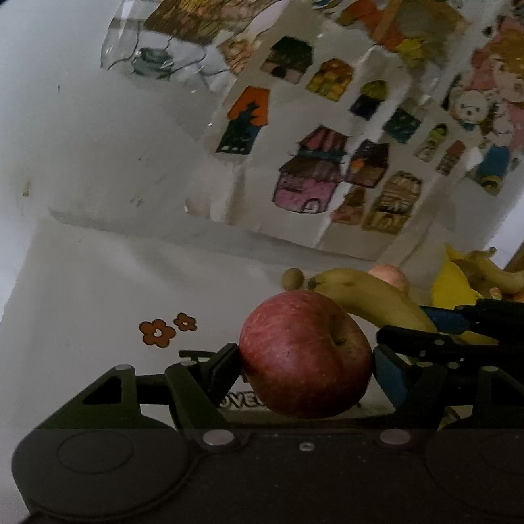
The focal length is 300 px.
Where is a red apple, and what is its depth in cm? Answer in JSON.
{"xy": [307, 357], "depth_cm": 12.5}
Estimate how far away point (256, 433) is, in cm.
6.2
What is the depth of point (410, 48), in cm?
26.7
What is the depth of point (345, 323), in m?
0.148
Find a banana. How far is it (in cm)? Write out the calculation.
Location: (367, 297)
Endpoints: (365, 319), (384, 282)
Apparent span = √((384 − 365)² + (319 − 282)²) = 42 px
Actual span ≈ 3.0 cm
Depth = focal length × actual span / apparent span = 300 × 3.0 / 42 = 21.4 cm
